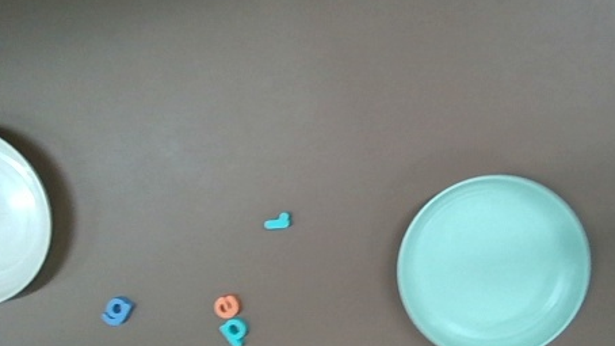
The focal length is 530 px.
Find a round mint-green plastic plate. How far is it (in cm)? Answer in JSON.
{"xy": [493, 254], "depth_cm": 56.2}
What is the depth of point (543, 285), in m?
0.564
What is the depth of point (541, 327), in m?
0.562
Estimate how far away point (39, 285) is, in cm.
58.7
